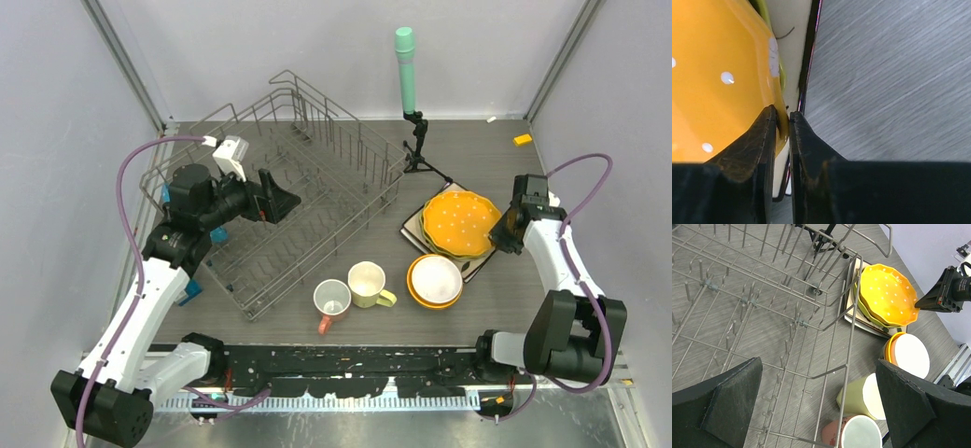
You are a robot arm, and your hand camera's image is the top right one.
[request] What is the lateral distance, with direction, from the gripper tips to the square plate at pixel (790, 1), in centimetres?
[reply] right by 0.4
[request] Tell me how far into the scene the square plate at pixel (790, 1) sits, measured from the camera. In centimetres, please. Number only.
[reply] 17.0
